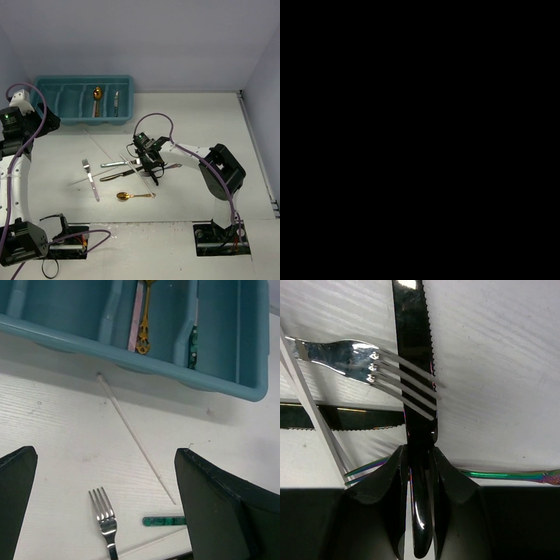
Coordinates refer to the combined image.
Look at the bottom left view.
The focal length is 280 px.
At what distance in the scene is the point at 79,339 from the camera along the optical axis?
329mm

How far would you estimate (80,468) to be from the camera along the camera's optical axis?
391mm

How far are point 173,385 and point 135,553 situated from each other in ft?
0.885

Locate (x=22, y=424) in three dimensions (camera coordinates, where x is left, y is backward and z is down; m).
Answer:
(0.159, -0.369, 0.006)

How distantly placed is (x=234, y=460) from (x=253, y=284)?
1.005 feet

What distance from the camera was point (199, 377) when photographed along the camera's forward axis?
39.4 cm

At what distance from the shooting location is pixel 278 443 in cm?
56.3

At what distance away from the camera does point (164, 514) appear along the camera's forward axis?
43.2 cm

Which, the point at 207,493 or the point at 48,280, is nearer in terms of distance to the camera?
the point at 207,493

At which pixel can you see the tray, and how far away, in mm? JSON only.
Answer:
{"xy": [68, 341], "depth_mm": 323}

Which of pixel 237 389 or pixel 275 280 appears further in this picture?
pixel 275 280

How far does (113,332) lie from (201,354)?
0.166 meters

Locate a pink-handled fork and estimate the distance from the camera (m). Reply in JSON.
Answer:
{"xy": [106, 524], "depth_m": 0.386}

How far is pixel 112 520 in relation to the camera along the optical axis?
391 mm

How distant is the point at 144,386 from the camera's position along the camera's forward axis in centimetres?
46.2

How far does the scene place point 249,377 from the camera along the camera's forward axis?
0.456 m

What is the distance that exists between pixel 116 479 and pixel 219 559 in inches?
12.92

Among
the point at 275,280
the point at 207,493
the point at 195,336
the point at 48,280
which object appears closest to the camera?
the point at 207,493

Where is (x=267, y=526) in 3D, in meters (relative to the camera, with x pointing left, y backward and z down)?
(-0.028, -0.063, 0.023)
